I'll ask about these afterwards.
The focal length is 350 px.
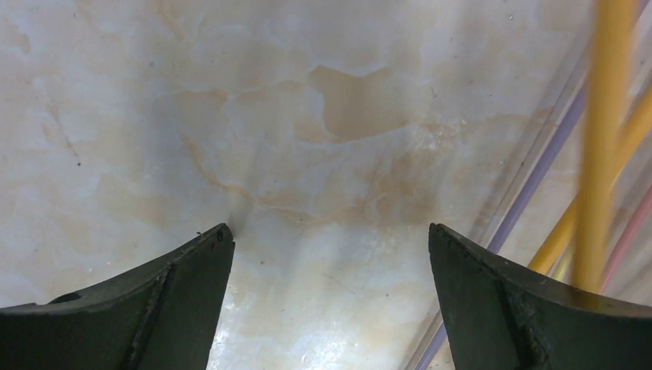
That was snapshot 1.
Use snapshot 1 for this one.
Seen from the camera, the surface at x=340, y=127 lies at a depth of 14.0 cm.
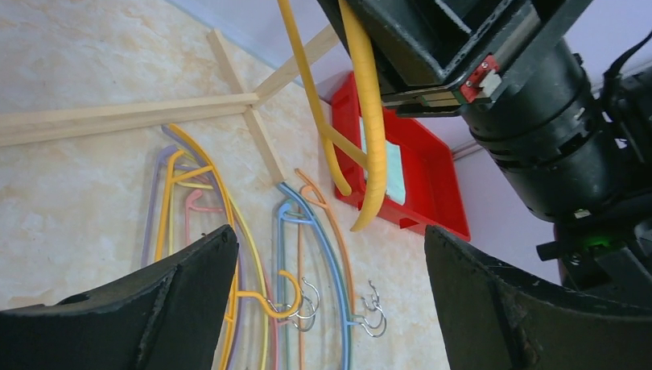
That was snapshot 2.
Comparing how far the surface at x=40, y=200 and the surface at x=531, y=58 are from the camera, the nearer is the surface at x=531, y=58.
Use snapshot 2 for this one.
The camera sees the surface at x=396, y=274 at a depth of 72.5 cm.
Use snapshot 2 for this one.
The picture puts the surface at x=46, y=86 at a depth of 37.9 cm.
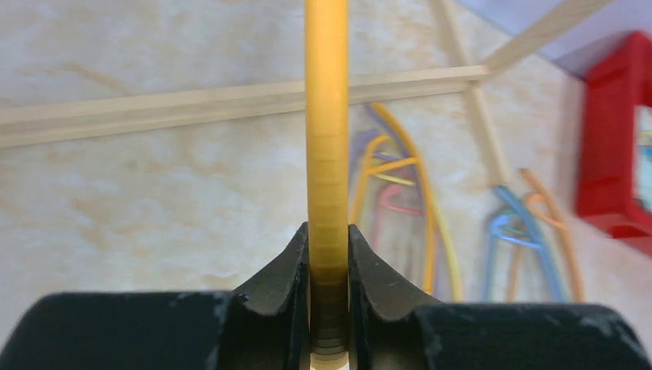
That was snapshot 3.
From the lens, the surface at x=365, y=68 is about 40.9 cm away.
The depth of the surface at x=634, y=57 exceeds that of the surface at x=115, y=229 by 17.9 cm.
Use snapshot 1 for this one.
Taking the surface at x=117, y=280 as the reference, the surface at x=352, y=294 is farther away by 8.1 cm.
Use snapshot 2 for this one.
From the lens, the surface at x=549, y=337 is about 6.3 cm away.
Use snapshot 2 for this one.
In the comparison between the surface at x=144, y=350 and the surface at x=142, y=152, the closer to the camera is the surface at x=144, y=350.
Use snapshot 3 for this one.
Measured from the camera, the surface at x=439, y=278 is 37.5 cm away.
